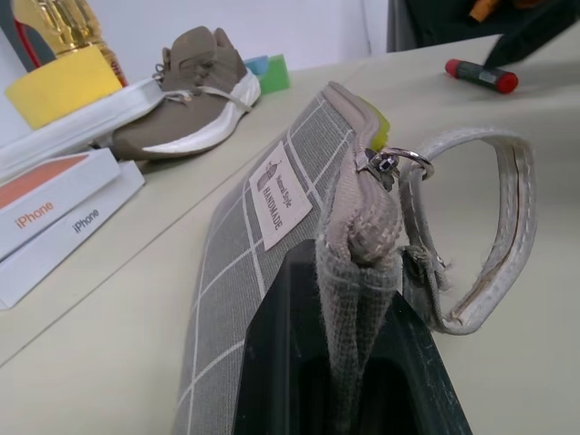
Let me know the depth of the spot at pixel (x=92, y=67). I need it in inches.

15.2

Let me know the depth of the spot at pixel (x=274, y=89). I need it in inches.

23.2

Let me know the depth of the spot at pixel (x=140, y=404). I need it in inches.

5.6

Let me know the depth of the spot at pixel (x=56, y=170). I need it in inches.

12.1

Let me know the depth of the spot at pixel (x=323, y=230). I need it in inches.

2.5

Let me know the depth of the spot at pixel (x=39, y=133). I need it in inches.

14.2

